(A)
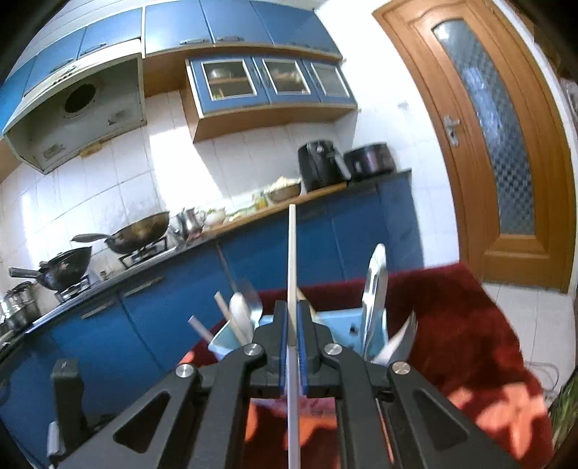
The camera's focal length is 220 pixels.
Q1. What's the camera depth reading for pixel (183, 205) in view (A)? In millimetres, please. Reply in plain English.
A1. Measured from the camera, pixel (183, 205) in view (A) is 1073 mm away.

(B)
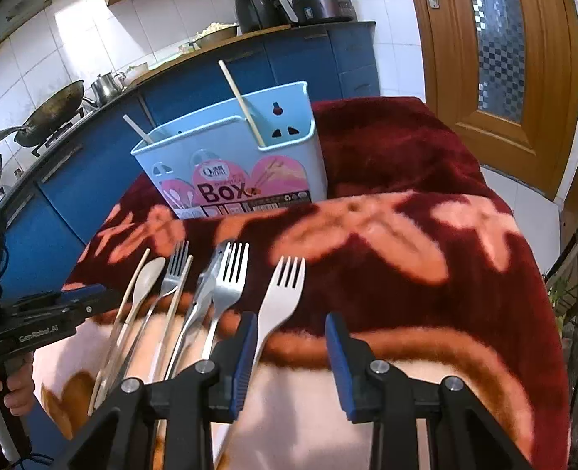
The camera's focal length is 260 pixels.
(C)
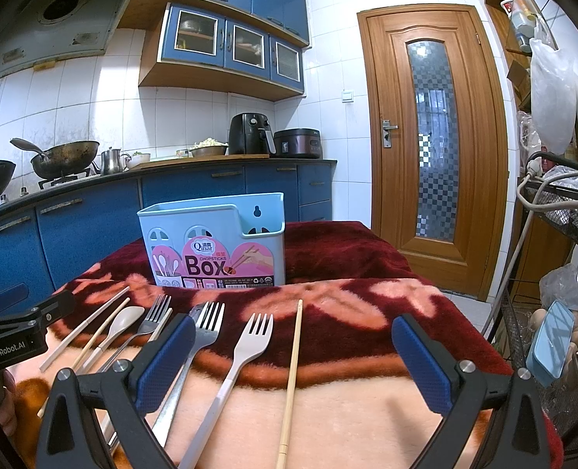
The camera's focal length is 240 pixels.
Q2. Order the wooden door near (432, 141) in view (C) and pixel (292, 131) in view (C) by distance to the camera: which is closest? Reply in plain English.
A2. In the comparison between the wooden door near (432, 141) in view (C) and pixel (292, 131) in view (C), the closer to the camera is the wooden door near (432, 141) in view (C).

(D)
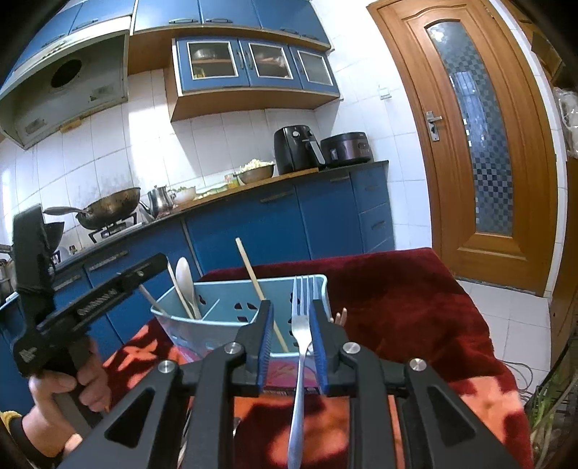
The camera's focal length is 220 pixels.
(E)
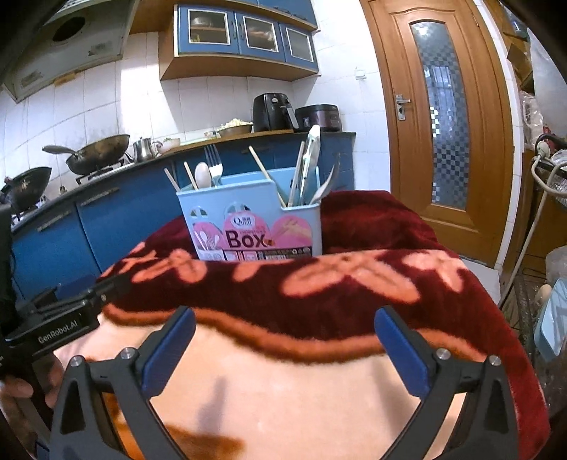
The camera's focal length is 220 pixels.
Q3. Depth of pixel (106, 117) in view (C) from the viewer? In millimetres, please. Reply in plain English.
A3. Pixel (106, 117) in view (C) lies at roughly 834 mm from the camera.

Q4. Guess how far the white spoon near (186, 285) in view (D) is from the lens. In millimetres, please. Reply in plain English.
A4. The distance between the lens and the white spoon near (186, 285) in view (D) is 241 mm.

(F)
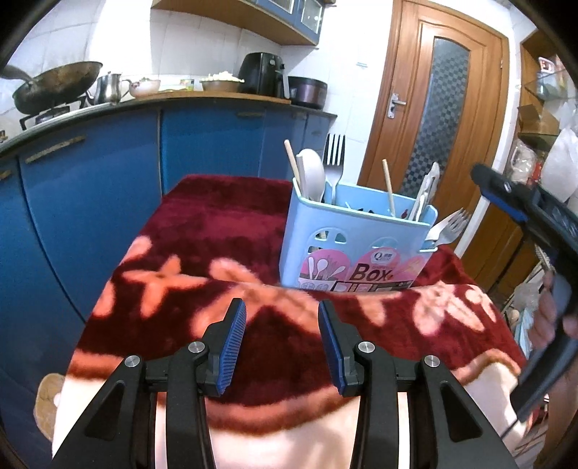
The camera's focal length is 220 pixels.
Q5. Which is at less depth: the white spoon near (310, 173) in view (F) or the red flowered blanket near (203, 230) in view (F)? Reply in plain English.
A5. When the white spoon near (310, 173) in view (F) and the red flowered blanket near (203, 230) in view (F) are compared by distance to the camera, the closer is the white spoon.

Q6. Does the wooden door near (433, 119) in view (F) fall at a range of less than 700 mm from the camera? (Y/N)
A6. N

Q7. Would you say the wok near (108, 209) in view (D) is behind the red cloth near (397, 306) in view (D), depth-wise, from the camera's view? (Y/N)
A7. Y

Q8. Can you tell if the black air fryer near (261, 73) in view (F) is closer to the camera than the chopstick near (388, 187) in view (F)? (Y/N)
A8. N

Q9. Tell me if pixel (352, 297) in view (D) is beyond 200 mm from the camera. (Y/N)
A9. Y

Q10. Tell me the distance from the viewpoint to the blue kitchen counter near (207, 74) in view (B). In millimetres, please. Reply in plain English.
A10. By my estimate, the blue kitchen counter near (207, 74) in view (B) is 654 mm from the camera.

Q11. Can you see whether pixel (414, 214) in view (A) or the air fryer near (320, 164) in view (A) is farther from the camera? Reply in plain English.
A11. Between pixel (414, 214) in view (A) and the air fryer near (320, 164) in view (A), the more distant from the lens is pixel (414, 214) in view (A).

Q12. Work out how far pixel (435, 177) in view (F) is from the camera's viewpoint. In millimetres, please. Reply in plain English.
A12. The camera sees pixel (435, 177) in view (F) at a depth of 237 mm.

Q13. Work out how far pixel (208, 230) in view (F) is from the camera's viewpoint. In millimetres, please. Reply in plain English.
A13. The camera sees pixel (208, 230) in view (F) at a depth of 303 mm.

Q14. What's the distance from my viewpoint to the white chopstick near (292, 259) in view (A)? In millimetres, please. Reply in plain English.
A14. Along the camera's viewing axis, the white chopstick near (292, 259) in view (A) is 155 mm out.

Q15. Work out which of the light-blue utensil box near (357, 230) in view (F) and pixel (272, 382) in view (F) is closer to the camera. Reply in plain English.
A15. Checking the light-blue utensil box near (357, 230) in view (F) against pixel (272, 382) in view (F), the one with less depth is pixel (272, 382) in view (F).

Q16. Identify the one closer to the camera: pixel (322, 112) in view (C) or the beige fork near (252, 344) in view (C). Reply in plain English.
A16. Between pixel (322, 112) in view (C) and the beige fork near (252, 344) in view (C), the one that comes first in depth is the beige fork near (252, 344) in view (C).

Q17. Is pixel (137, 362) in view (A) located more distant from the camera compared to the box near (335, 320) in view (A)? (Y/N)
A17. Y

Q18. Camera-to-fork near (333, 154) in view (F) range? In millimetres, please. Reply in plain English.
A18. Measured from the camera, the fork near (333, 154) in view (F) is 219 mm away.

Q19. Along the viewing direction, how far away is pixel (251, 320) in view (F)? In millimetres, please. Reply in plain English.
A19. The distance between the lens and pixel (251, 320) in view (F) is 197 mm.

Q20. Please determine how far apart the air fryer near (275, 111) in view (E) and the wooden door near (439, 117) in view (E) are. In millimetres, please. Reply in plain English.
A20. The real-world distance between the air fryer near (275, 111) in view (E) and the wooden door near (439, 117) in view (E) is approximately 1006 mm.

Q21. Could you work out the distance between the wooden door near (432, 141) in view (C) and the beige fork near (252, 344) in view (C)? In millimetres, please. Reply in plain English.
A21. Going straight from the wooden door near (432, 141) in view (C) to the beige fork near (252, 344) in view (C) covers 1431 mm.

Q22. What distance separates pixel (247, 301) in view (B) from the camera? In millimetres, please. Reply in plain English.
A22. From the lens, pixel (247, 301) in view (B) is about 181 mm away.

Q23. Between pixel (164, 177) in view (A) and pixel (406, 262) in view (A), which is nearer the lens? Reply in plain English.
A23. Comparing pixel (406, 262) in view (A) with pixel (164, 177) in view (A), the nearer to the camera is pixel (164, 177) in view (A).

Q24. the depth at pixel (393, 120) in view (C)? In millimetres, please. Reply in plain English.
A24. The depth of pixel (393, 120) in view (C) is 1234 mm.

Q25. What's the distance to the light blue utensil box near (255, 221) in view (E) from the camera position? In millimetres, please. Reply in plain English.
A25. From where the picture was taken, the light blue utensil box near (255, 221) in view (E) is about 259 mm away.

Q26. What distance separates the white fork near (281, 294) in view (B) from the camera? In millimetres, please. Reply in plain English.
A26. The distance from the camera to the white fork near (281, 294) in view (B) is 176 mm.

